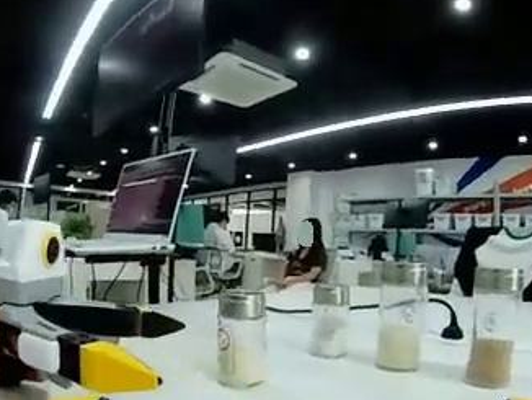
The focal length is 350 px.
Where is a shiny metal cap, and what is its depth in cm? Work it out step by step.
Pixel: (240, 306)
Edge pixels: (219, 305), (265, 305)
Apparent span = 265 − 219 = 46 px
True span ≈ 4.0 cm
Depth = focal length × true span ÷ apparent span = 350 × 4.0 ÷ 46 = 30.4 cm
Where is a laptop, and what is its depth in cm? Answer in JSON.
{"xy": [142, 216], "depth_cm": 80.2}
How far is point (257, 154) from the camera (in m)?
5.644
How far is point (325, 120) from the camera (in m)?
4.733
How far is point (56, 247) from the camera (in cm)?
21.7
